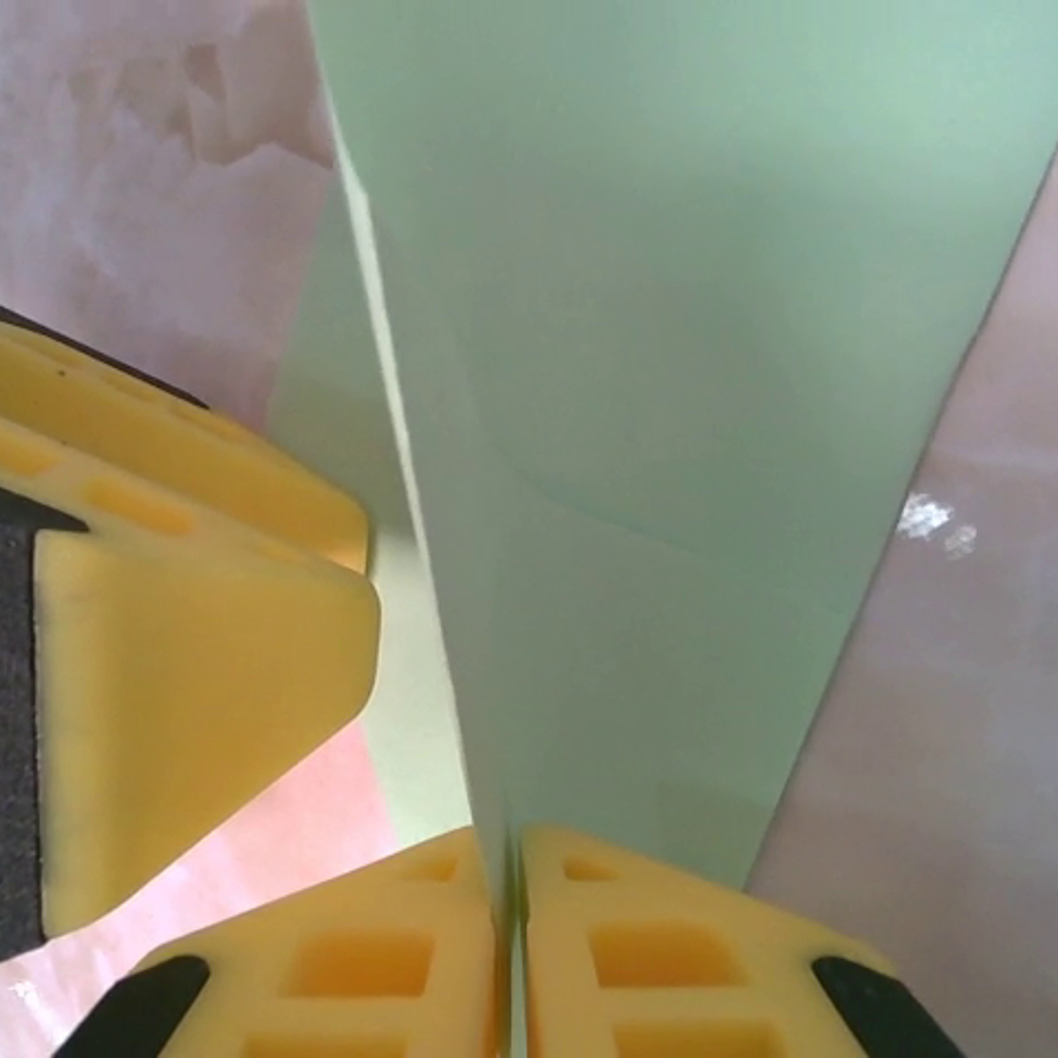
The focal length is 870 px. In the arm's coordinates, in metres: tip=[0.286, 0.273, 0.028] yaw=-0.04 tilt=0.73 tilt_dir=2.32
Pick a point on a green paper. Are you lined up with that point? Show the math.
Green paper: at (697, 236)
Going straight down, the gripper lands at: (592, 824)
Offset right in the picture ≈ 0.016 m
Offset up in the picture ≈ 0.070 m
Picture right, in the arm's axes = (cos(yaw), sin(yaw)) = (cos(-0.04), sin(-0.04)) = (0.999, -0.040)
Picture up, in the arm's axes = (-sin(yaw), cos(yaw)) = (0.040, 0.999)
Move = offset right × picture right + offset up × picture up = 0.016 × (0.999, -0.040) + 0.070 × (0.040, 0.999) = (0.019, 0.069) m
New position = tip + move = (0.286, 0.273) + (0.019, 0.069) = (0.305, 0.342) m
Distance to move = √(0.019² + 0.069²) = 0.072 m
Lined up (within 0.02 m)? 0.072 ≥ 0.02, so no
